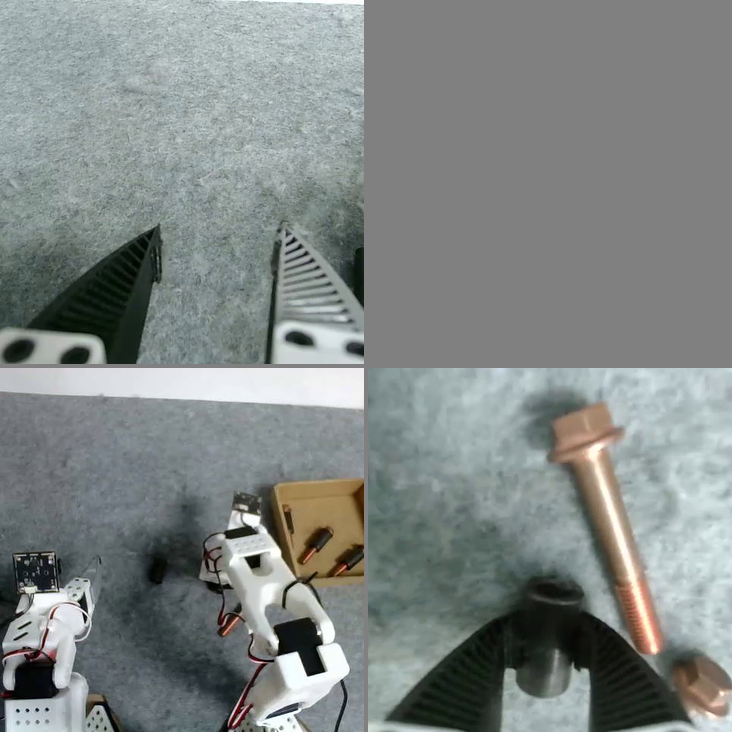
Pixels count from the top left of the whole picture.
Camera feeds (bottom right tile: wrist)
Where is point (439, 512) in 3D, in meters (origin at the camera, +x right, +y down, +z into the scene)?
(-0.028, -0.010, 0.095)

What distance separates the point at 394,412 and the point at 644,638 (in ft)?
0.28

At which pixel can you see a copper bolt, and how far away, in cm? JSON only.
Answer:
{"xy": [609, 521], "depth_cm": 8.6}

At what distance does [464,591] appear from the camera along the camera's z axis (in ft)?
0.34

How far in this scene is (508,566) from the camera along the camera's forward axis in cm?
9.9

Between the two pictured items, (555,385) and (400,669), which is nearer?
(555,385)

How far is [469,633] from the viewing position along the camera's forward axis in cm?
10.8

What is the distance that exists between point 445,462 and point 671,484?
2.18 inches

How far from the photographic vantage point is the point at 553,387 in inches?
3.24

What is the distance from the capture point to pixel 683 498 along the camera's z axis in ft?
0.29

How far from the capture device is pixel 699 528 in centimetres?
9.1

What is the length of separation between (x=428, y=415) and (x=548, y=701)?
0.09 m

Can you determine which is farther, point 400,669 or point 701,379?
point 400,669

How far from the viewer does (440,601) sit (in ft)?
0.34

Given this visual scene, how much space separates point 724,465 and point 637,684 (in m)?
0.06

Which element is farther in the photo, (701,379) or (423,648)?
(423,648)

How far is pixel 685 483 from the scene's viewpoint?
87 mm

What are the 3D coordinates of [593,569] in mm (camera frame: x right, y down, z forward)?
(12, 5, 98)
